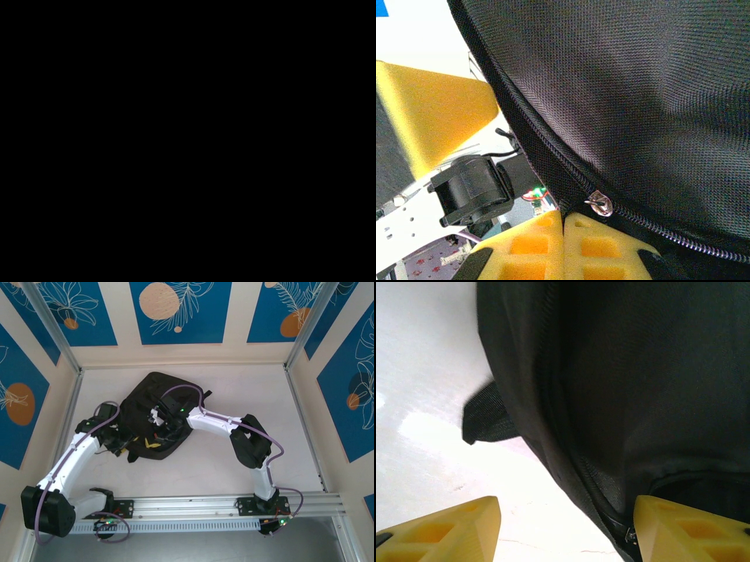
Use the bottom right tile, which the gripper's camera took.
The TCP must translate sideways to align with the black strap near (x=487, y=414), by 6.2 centimeters left.
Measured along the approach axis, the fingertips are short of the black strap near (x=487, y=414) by 9.4 centimeters.
